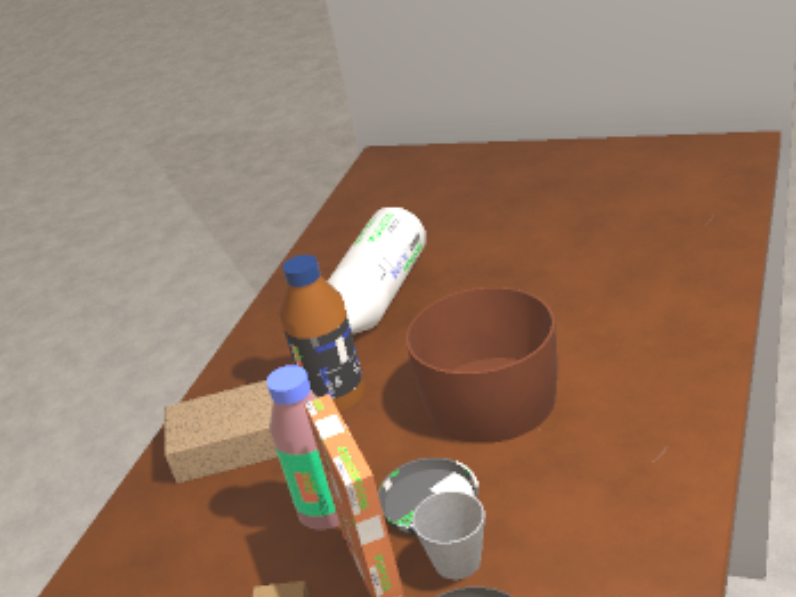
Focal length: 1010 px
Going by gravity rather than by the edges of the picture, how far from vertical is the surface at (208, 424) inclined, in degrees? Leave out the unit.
90
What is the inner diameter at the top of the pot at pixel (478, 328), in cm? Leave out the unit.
12
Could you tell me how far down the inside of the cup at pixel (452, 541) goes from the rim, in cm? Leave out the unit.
4
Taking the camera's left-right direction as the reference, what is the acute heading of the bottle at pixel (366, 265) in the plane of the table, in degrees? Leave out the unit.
70
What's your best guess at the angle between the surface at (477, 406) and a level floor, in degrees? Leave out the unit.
87
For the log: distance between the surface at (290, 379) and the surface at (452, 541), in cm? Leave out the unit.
17
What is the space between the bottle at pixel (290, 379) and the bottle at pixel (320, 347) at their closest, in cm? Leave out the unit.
10
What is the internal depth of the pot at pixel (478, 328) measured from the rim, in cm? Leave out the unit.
7
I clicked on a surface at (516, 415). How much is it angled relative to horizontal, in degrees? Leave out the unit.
84
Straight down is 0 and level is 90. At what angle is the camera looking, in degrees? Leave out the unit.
58
